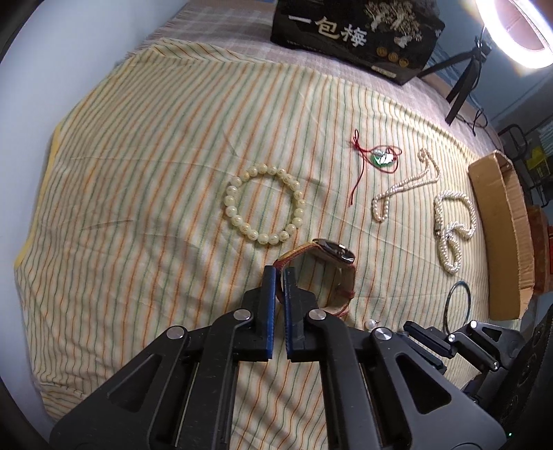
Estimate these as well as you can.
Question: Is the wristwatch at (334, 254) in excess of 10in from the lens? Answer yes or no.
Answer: no

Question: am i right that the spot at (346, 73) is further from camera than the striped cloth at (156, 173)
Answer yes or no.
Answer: yes

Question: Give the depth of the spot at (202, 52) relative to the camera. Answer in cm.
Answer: about 18.6cm

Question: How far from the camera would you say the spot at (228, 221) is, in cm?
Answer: about 14.8cm

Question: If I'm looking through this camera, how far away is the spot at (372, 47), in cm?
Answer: about 20.8cm

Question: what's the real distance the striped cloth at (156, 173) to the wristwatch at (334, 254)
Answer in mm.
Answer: about 145mm

